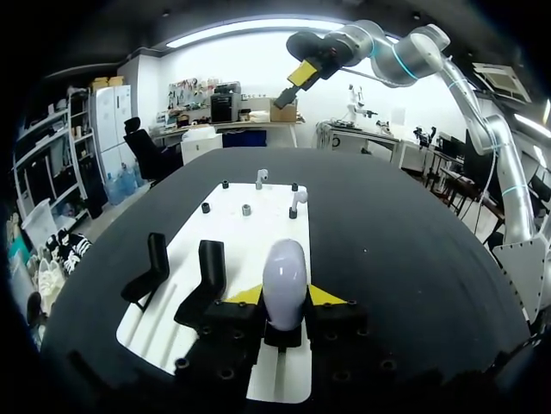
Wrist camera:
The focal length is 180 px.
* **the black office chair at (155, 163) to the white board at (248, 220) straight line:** 216.6cm
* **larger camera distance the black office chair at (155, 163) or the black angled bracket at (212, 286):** the black office chair
